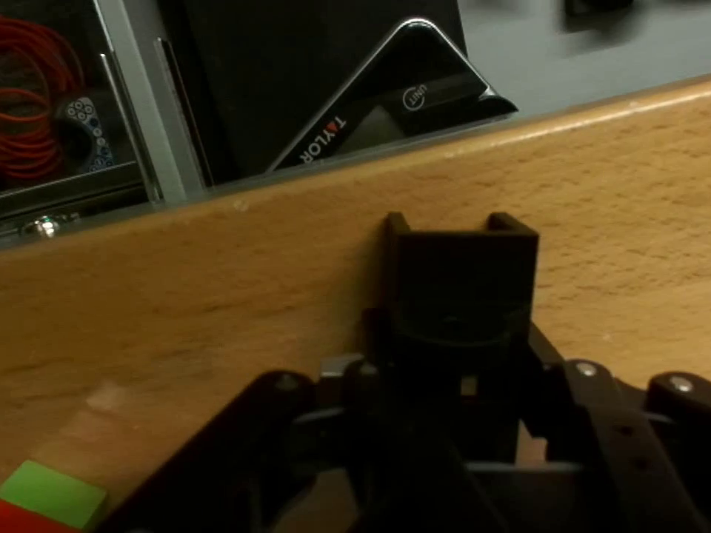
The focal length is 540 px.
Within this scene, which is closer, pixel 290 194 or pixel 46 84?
pixel 290 194

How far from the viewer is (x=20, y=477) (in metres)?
0.185

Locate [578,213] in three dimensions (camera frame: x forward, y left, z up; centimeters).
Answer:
(15.9, -6.5, 1.5)

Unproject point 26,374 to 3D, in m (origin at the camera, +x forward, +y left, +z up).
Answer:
(0.181, 0.111, -0.036)

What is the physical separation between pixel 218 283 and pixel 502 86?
0.201m

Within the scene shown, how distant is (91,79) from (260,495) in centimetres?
113.1

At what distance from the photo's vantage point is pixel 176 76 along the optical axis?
27.3 centimetres

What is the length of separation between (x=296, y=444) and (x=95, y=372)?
0.099 meters

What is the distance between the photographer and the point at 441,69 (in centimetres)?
25.8

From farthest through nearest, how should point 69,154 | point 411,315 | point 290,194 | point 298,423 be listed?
1. point 69,154
2. point 290,194
3. point 411,315
4. point 298,423

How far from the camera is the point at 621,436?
0.313 feet

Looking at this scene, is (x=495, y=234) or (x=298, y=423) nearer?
(x=298, y=423)

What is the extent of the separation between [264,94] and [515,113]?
0.407ft

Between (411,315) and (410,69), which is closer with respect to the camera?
(411,315)

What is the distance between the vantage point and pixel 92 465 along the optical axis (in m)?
0.190

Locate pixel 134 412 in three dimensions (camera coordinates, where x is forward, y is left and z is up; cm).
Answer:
(18.3, 7.5, -5.0)

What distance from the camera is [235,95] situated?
0.268m

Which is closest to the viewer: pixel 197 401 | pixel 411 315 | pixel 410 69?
pixel 411 315

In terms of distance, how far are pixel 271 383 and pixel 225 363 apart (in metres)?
0.066

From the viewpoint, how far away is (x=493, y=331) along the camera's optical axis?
0.442ft

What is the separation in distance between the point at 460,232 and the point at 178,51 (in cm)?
19.9

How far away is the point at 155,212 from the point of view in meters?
0.168

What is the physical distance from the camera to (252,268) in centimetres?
16.8
